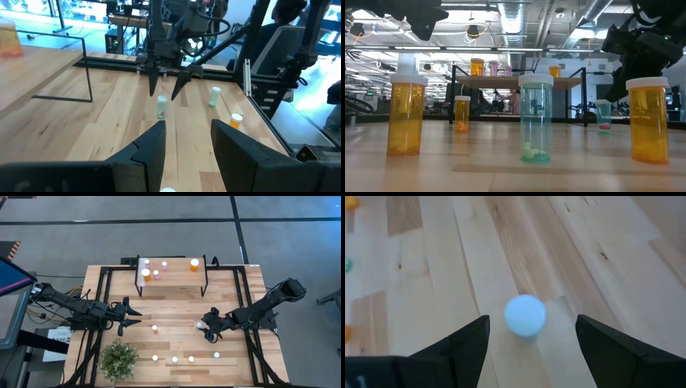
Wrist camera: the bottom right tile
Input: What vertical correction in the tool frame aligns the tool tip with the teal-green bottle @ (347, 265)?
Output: up: 1.5 centimetres
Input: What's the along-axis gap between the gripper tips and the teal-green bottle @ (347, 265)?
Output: roughly 10.6 centimetres
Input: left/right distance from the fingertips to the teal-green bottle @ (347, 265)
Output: left: 21.4 centimetres
